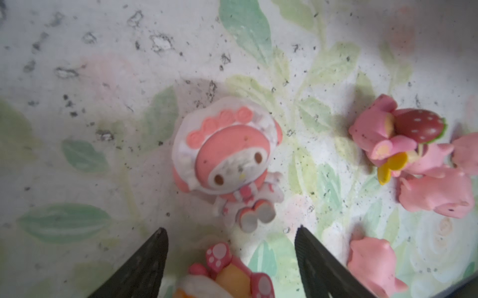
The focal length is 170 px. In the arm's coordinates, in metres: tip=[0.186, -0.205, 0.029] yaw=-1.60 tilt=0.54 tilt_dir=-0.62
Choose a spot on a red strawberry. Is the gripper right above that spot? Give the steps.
Red strawberry: at (419, 124)
Going straight down, the gripper lands at: (222, 223)
Offset right in the image ≈ 0.117 m
Offset up in the image ≈ 0.061 m
Image right, in the arm's axes = (cos(yaw), sin(yaw)) = (cos(-1.60), sin(-1.60)) = (-0.029, -1.000)
Image up, in the arm's axes = (-sin(yaw), cos(yaw)) = (1.000, -0.029)
Move = offset right × image right + offset up × image up = 0.117 × (-0.029, -1.000) + 0.061 × (1.000, -0.029) = (0.058, -0.119) m
Goal = tip + move = (0.186, -0.205) + (0.058, -0.119) = (0.244, -0.324) m
Distance to move = √(0.058² + (-0.119)²) = 0.132 m
Lined up (within 0.02 m)? 0.132 ≥ 0.02, so no
